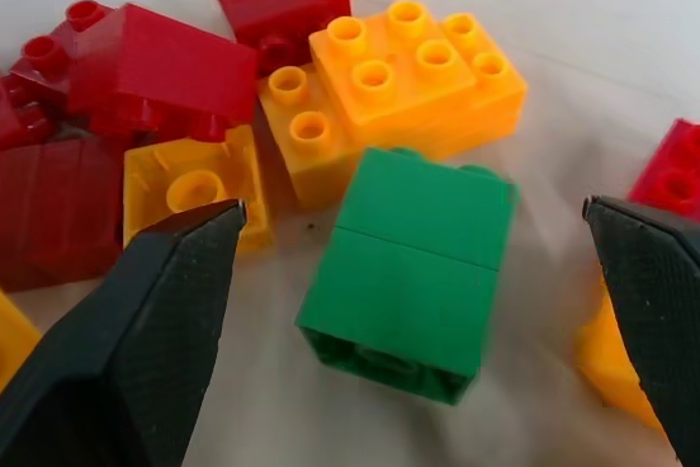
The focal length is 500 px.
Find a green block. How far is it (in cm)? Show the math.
Location: (410, 274)
Edge pixels: (309, 291), (483, 340)
Size in the image = √((483 − 309)² + (340 − 291)²) = 181 px
Real size ≈ 3.4 cm
Depth = focal length × real size ÷ size in the image = 500 × 3.4 ÷ 181 = 9.4 cm
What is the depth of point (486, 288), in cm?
9.5
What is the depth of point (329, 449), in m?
0.100
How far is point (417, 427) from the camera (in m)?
0.103
